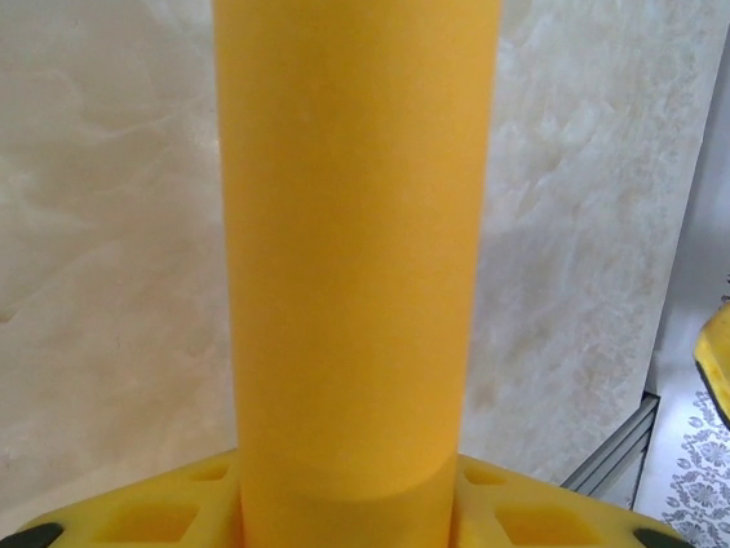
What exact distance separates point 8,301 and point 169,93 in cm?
6.8

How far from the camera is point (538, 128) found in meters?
0.28

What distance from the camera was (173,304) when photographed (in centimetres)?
15.3

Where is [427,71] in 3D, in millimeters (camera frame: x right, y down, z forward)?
(6, -20, 50)

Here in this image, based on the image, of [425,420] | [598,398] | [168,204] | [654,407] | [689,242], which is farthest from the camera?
[654,407]

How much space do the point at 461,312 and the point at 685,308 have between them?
62.5cm

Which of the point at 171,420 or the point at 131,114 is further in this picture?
the point at 171,420

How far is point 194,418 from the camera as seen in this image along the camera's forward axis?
0.552ft

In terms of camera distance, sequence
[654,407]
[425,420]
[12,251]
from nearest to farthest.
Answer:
[425,420], [12,251], [654,407]

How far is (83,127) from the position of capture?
12.5cm

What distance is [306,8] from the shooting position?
4.7 centimetres

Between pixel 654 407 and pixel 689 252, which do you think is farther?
pixel 654 407

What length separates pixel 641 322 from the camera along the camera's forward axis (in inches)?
19.82

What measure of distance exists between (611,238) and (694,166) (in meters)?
0.18

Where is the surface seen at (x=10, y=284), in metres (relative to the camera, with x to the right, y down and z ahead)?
(-0.088, 0.003, 0.121)

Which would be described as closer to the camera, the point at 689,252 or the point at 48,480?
the point at 48,480

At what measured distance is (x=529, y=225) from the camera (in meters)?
0.30

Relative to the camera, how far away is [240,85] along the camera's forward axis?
5.2 cm

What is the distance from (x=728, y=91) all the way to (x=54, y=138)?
0.60 meters

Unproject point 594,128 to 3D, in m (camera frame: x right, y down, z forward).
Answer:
(0.144, -0.091, 0.327)

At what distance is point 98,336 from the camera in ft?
0.46
